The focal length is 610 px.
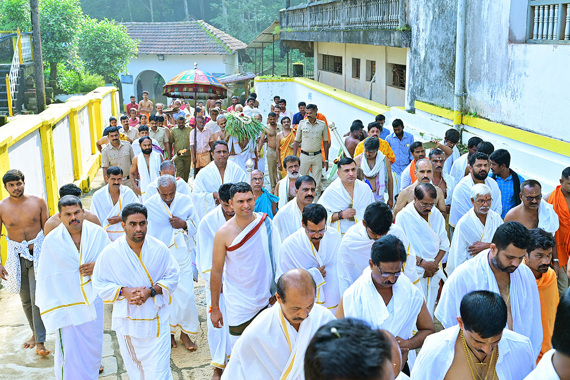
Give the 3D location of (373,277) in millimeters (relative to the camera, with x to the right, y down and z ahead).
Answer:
(586, 581, 4020)

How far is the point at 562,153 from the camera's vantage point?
7.77 m

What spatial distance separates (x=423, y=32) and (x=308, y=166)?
3.50 meters

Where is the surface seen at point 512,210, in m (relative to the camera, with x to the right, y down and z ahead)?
(2.21, 0.20, 5.89)

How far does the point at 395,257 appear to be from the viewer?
3.87 m

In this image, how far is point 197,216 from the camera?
283 inches

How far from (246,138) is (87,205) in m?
4.07

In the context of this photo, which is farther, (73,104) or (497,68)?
(73,104)

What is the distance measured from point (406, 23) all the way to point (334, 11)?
17.4 ft

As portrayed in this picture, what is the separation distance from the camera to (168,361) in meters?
5.30

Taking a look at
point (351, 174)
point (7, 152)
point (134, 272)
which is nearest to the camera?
point (134, 272)

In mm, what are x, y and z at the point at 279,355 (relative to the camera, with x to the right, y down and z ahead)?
(-36, 980, 3611)

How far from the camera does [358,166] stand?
8.37 metres

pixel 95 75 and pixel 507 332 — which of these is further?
pixel 95 75

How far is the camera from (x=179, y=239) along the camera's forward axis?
712 centimetres

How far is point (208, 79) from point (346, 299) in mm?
7914

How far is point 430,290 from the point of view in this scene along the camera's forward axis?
6.06 m

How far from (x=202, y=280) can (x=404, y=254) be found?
506cm

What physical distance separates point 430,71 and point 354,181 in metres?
5.82

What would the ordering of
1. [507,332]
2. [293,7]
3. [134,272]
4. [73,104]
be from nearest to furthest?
[507,332]
[134,272]
[73,104]
[293,7]

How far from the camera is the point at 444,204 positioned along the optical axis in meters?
6.78

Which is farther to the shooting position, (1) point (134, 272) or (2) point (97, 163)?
(2) point (97, 163)

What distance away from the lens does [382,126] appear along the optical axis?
33.0 feet
